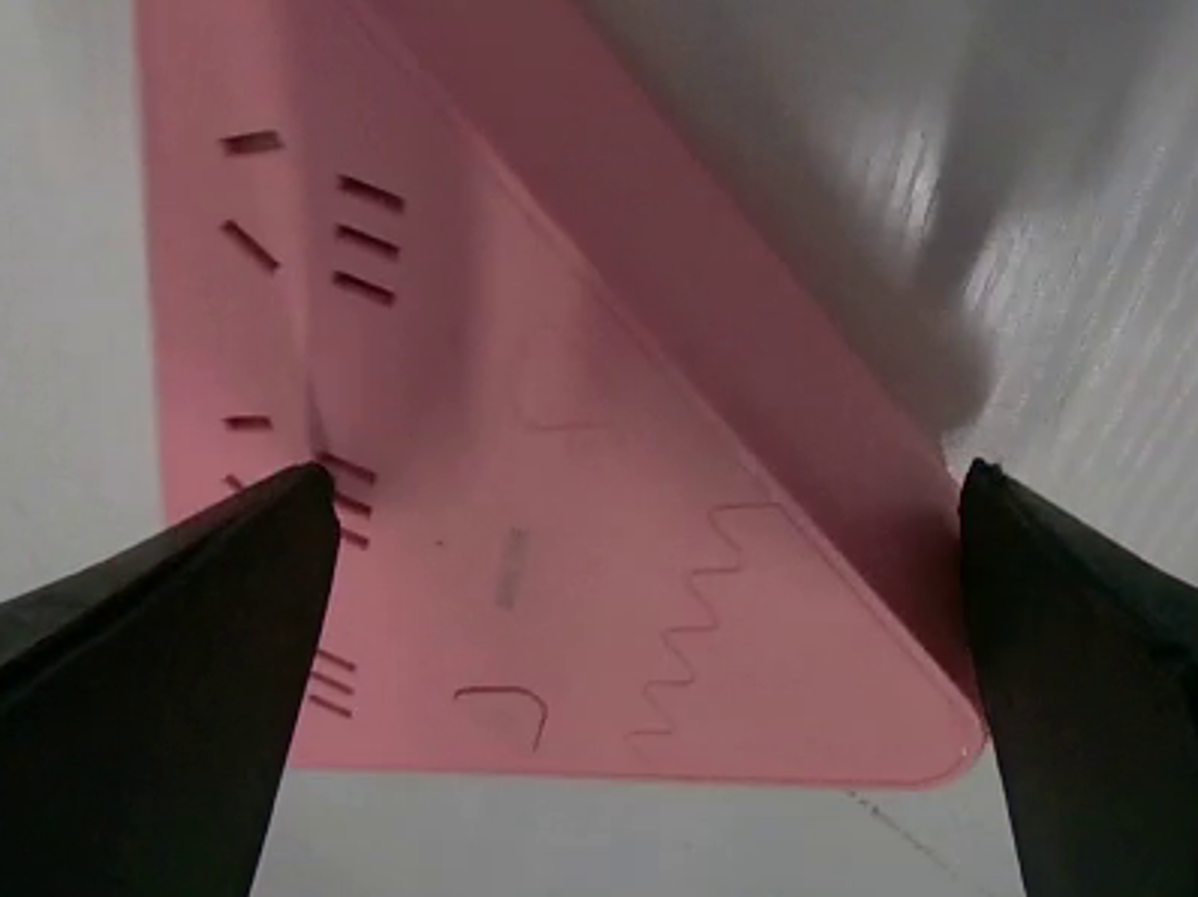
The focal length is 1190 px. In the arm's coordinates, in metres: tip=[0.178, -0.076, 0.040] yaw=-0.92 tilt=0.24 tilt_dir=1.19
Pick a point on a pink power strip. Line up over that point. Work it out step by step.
Pink power strip: pixel (648, 525)
Spot straight below the gripper: (641, 499)
Gap right in the picture ≈ 0.003 m
Gap up in the picture ≈ 0.005 m (measured in the arm's xy plane; from this camera angle, the point appears below the landing spot)
Picture right, in the arm's axes = (cos(yaw), sin(yaw)) = (cos(-0.92), sin(-0.92)) = (0.606, -0.796)
Picture up, in the arm's axes = (-sin(yaw), cos(yaw)) = (0.796, 0.606)
Move = gap right × picture right + gap up × picture up = 0.003 × (0.606, -0.796) + 0.005 × (0.796, 0.606) = (0.006, 0.001) m
Goal = tip + move = (0.178, -0.076) + (0.006, 0.001) = (0.184, -0.075) m
Length of the move = √(0.006² + 0.001²) = 0.006 m
Lined up to begin with (within 0.02 m)? 0.006 < 0.02, so yes
